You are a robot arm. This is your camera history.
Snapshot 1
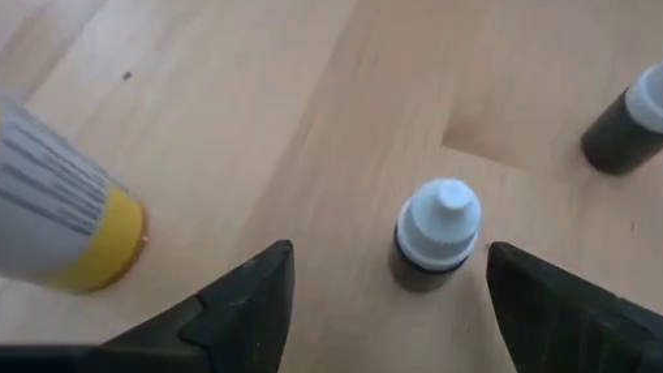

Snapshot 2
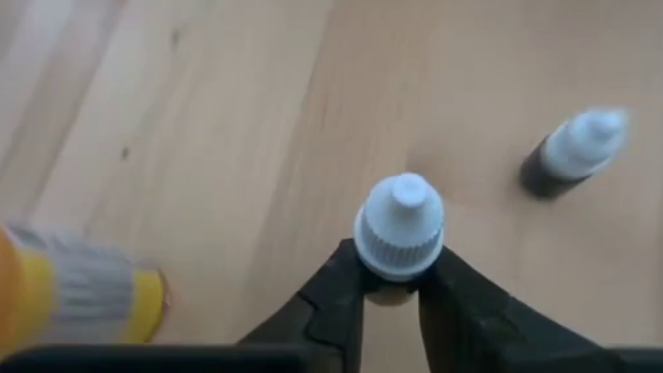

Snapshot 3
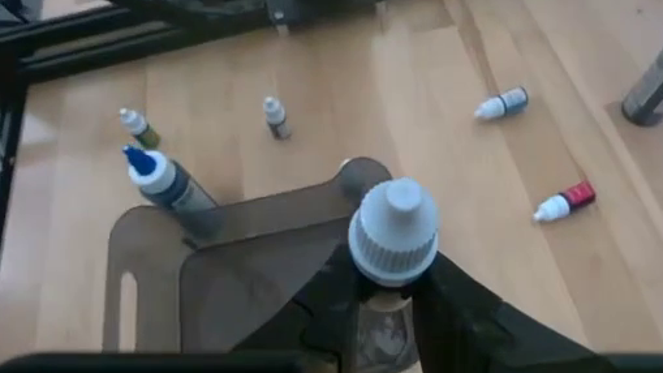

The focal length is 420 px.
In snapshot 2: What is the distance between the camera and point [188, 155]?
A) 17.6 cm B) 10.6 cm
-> A
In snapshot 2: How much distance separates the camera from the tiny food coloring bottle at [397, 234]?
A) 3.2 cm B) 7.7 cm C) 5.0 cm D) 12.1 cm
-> B
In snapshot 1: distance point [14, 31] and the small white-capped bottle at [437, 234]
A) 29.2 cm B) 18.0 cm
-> B
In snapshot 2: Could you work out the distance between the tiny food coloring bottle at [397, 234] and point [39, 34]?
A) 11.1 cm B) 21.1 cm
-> B
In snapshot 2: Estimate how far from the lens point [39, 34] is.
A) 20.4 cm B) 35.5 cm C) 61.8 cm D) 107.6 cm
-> A
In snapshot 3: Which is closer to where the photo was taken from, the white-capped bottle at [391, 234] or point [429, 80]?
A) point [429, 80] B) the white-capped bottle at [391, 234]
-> B
